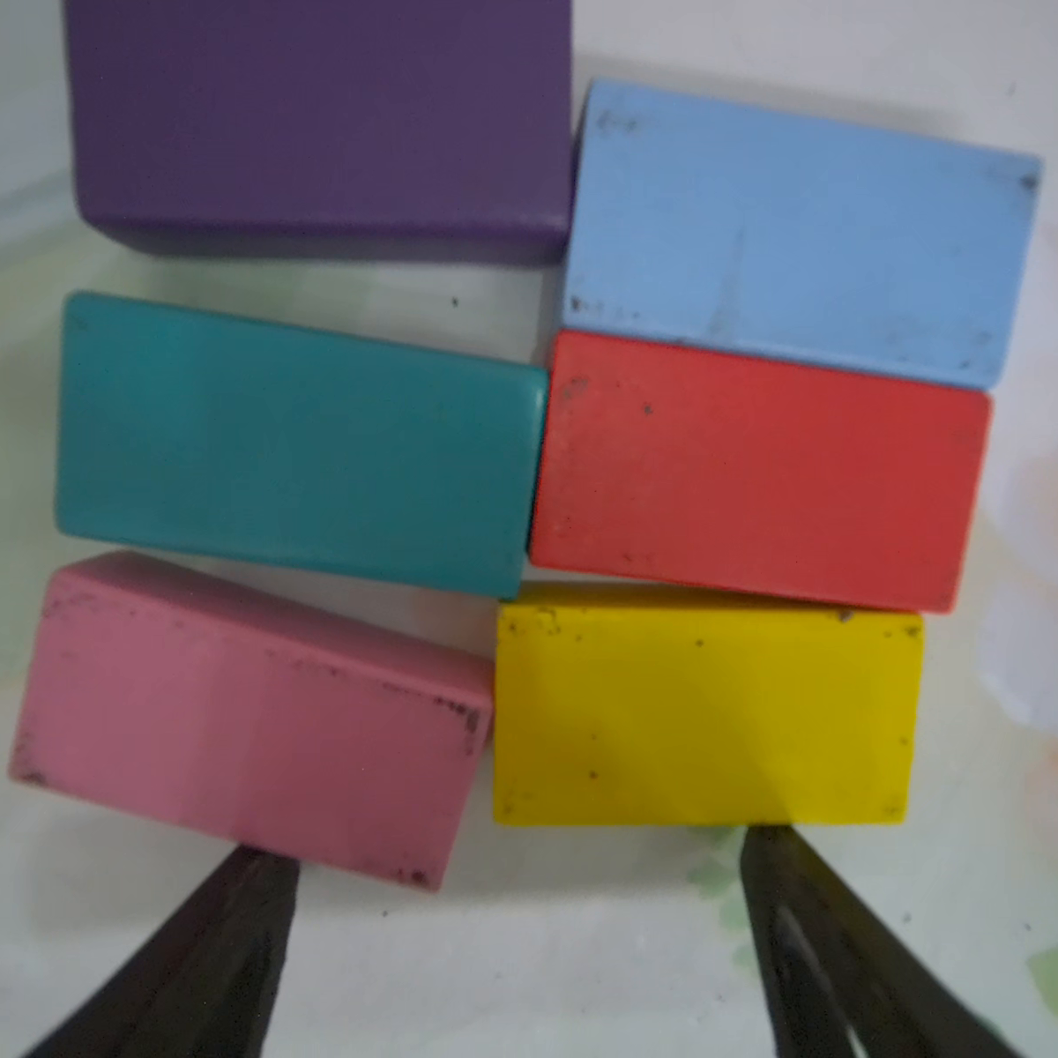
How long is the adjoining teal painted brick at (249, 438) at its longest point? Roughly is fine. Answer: 0.06 metres.
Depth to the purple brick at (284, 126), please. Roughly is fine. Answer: 0.07 metres.
